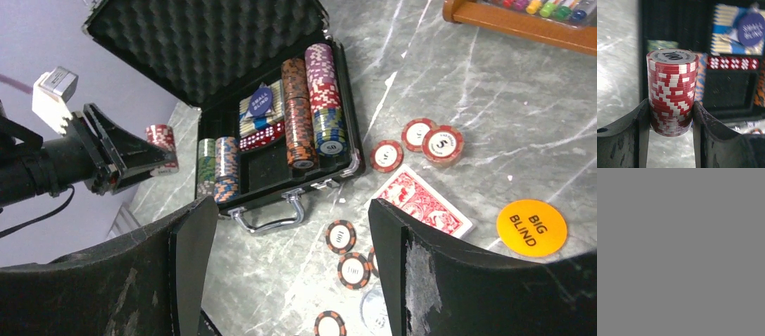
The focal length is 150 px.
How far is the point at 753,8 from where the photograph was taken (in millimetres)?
213

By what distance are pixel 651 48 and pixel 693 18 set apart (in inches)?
3.05

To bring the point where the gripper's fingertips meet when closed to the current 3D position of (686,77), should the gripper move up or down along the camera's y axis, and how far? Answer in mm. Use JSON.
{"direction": "up", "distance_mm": 23}

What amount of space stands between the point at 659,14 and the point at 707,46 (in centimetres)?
8.0

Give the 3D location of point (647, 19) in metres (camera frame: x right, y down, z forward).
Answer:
(-0.046, -0.088, 0.204)

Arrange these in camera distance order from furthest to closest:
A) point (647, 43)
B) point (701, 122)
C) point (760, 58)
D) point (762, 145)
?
point (760, 58) → point (647, 43) → point (701, 122) → point (762, 145)

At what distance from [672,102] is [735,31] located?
0.159 m

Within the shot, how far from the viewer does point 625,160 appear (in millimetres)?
65

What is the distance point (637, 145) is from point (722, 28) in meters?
0.194

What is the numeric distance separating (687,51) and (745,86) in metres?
0.195

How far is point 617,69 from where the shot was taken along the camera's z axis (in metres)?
0.224

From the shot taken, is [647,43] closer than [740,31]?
Yes

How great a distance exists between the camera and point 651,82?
111 millimetres

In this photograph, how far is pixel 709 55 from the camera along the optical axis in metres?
0.226

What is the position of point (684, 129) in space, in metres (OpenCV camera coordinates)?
(0.003, 0.040, 0.132)

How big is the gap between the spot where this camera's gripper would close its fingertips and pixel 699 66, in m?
0.083

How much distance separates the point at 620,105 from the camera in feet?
0.790

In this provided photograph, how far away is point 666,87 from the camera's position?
0.347 ft

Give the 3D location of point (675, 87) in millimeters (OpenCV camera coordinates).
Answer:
(-4, 2, 106)

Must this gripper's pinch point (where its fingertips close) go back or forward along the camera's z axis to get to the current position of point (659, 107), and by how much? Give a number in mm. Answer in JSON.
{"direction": "back", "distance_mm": 33}

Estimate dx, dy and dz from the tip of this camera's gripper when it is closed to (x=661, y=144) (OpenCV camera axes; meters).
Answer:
(-0.029, 0.095, 0.132)

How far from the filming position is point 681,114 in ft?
0.396

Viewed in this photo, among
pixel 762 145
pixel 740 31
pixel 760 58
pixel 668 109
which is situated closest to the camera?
pixel 762 145

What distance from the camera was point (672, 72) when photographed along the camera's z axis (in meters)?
0.100

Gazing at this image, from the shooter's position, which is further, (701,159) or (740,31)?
(740,31)

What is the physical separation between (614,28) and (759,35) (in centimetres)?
20.9

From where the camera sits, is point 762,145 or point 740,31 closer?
point 762,145
